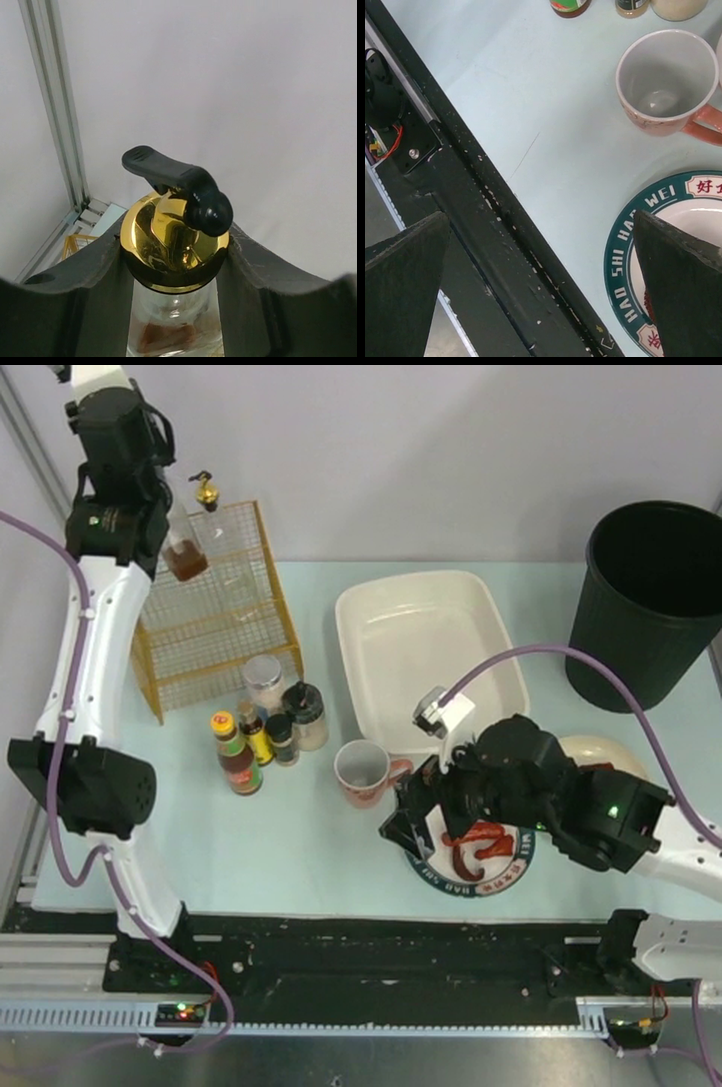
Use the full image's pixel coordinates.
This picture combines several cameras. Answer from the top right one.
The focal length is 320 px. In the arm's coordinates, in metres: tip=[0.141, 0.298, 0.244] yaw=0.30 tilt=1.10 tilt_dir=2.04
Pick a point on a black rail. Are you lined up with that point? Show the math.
Black rail: at (470, 187)
Where the gripper would land if lowered straight down: (604, 230)
Offset right in the image ≈ -0.171 m
Offset up in the image ≈ 0.059 m
Image right, in the arm's axes = (cos(yaw), sin(yaw)) = (cos(0.30), sin(0.30)) = (0.955, 0.296)
Image up, in the arm's axes = (-sin(yaw), cos(yaw)) = (-0.296, 0.955)
Move = offset right · image right + offset up · image up = -0.171 · (0.955, 0.296) + 0.059 · (-0.296, 0.955) = (-0.181, 0.006) m
Target = tip + move = (0.141, 0.298) + (-0.181, 0.006) = (-0.040, 0.304) m
Distance to move = √((-0.181)² + 0.006²) = 0.181 m
Lined up (within 0.02 m)? 0.181 ≥ 0.02, so no
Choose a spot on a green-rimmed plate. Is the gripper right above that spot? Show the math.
Green-rimmed plate: at (670, 201)
Where the gripper would land if lowered straight down: (604, 230)
Offset right in the image ≈ 0.071 m
Offset up in the image ≈ 0.028 m
Image right, in the arm's axes = (cos(yaw), sin(yaw)) = (cos(0.30), sin(0.30)) = (0.955, 0.296)
Image up, in the arm's axes = (-sin(yaw), cos(yaw)) = (-0.296, 0.955)
Move = offset right · image right + offset up · image up = 0.071 · (0.955, 0.296) + 0.028 · (-0.296, 0.955) = (0.060, 0.048) m
Target = tip + move = (0.141, 0.298) + (0.060, 0.048) = (0.201, 0.346) m
Distance to move = √(0.060² + 0.048²) = 0.077 m
Lined up (within 0.02 m)? 0.077 ≥ 0.02, so no
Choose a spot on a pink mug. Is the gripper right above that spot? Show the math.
Pink mug: at (667, 82)
Where the gripper would land if lowered straight down: (604, 230)
Offset right in the image ≈ 0.075 m
Offset up in the image ≈ 0.152 m
Image right, in the arm's axes = (cos(yaw), sin(yaw)) = (cos(0.30), sin(0.30)) = (0.955, 0.296)
Image up, in the arm's axes = (-sin(yaw), cos(yaw)) = (-0.296, 0.955)
Move = offset right · image right + offset up · image up = 0.075 · (0.955, 0.296) + 0.152 · (-0.296, 0.955) = (0.027, 0.167) m
Target = tip + move = (0.141, 0.298) + (0.027, 0.167) = (0.168, 0.465) m
Distance to move = √(0.027² + 0.167²) = 0.169 m
Lined up (within 0.02 m)? 0.169 ≥ 0.02, so no
